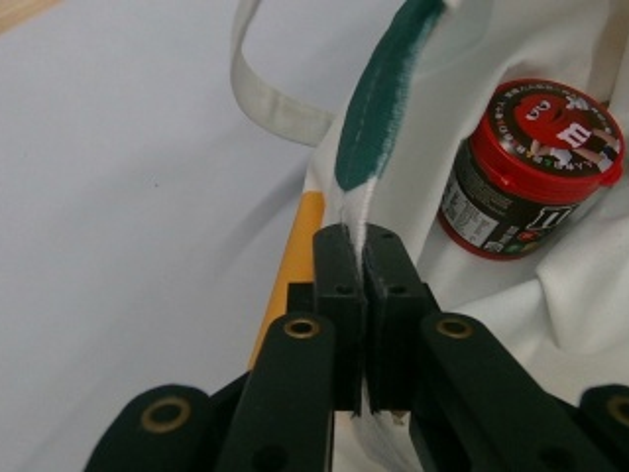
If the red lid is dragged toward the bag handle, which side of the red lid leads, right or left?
Left

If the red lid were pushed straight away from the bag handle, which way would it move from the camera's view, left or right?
Right

